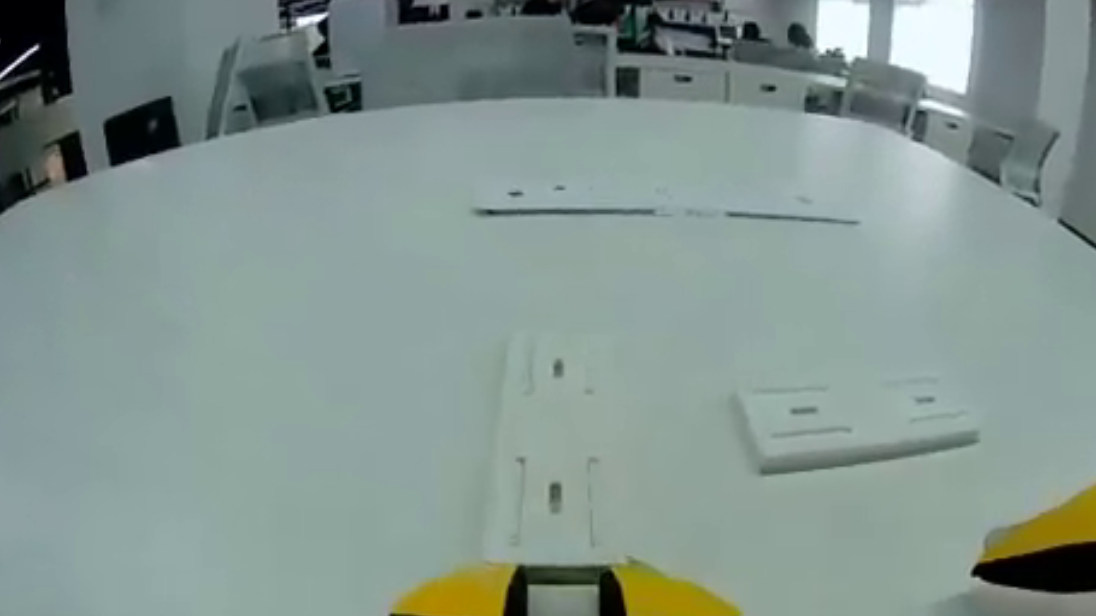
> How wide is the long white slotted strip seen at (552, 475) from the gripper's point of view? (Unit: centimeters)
Close to 4.1cm.
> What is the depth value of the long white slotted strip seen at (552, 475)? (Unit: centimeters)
Depth: 16.3cm.
